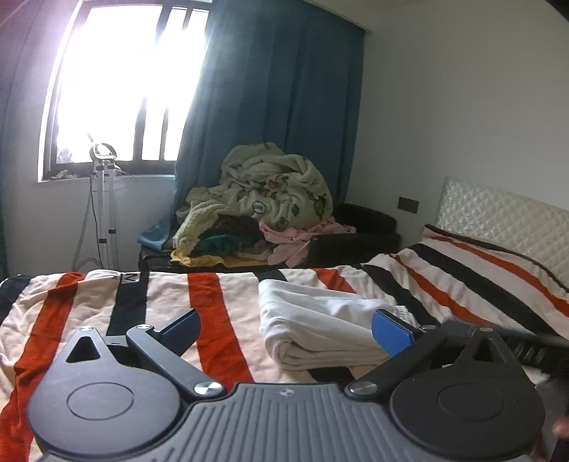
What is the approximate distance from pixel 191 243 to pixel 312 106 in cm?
158.6

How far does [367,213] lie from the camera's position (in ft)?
6.965

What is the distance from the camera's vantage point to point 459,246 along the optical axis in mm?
1233

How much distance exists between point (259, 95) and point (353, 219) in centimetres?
128.3

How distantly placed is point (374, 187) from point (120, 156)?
6.913 ft

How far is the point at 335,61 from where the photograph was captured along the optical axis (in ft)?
6.846

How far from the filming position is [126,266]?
172.6 centimetres

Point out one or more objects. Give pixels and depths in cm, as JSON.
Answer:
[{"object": "striped bed", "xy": [221, 302], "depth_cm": 74.9}, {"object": "folded white garment", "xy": [320, 326], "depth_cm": 57.5}]

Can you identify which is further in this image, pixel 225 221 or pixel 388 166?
pixel 388 166

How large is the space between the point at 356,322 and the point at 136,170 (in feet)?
6.088

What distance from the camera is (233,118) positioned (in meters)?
1.802

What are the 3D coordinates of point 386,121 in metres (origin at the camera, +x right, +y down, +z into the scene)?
(0.846, -1.074, 1.988)

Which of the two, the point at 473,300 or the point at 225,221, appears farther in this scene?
the point at 225,221

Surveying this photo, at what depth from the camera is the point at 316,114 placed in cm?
218.8

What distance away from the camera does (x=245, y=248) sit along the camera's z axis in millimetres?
1645

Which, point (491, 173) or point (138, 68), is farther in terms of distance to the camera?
point (138, 68)

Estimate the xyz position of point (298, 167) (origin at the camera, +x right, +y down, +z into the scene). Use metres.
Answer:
(0.069, -0.516, 1.681)

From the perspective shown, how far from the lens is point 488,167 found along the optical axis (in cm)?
125.0
